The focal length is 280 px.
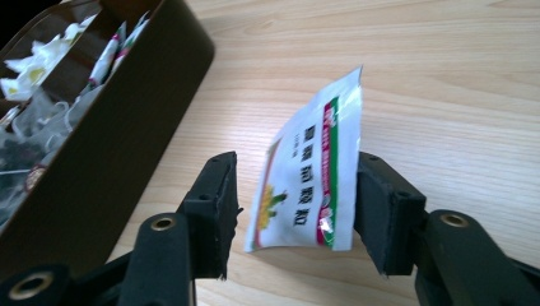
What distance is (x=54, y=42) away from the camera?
0.895 ft

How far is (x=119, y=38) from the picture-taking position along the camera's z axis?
245 millimetres

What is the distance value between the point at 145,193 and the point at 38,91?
109 mm

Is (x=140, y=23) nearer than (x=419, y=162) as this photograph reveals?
No

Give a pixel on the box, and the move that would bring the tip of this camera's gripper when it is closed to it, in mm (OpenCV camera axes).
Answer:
[96, 172], offset (-117, 6, 59)

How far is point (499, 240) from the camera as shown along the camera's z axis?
0.11 metres

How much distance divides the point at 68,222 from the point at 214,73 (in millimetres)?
154

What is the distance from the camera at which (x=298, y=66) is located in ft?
0.68

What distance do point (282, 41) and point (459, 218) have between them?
0.20 meters

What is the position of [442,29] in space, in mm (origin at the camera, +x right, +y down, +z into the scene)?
(108, -77, 172)

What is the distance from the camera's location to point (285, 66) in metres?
0.21

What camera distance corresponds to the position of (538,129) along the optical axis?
0.13 metres

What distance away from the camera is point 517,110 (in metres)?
0.13

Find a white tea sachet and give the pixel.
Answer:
(306,177)

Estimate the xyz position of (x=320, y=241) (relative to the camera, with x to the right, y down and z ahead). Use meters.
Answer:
(0.018, 0.031, 0.097)

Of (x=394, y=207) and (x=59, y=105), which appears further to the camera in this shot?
(x=59, y=105)

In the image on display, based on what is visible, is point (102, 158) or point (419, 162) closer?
point (419, 162)

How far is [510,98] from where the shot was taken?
0.14 metres

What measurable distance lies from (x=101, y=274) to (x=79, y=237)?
136mm
